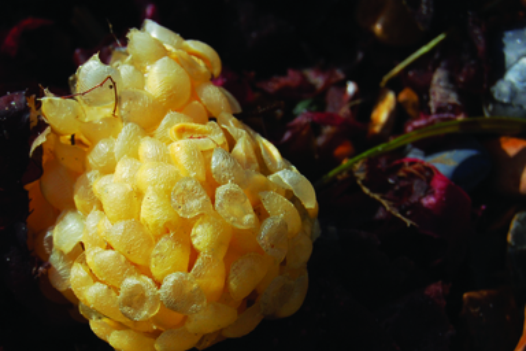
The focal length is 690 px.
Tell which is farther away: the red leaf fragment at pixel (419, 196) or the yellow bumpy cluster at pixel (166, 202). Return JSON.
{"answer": "red leaf fragment"}

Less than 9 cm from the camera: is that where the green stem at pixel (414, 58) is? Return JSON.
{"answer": false}

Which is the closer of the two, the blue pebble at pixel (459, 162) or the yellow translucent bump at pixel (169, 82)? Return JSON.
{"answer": "yellow translucent bump"}

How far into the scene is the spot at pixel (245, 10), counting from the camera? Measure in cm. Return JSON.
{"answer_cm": 19.0}

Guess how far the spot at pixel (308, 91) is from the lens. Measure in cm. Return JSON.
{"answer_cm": 19.3}

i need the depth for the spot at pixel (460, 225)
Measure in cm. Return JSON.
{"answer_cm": 17.2}

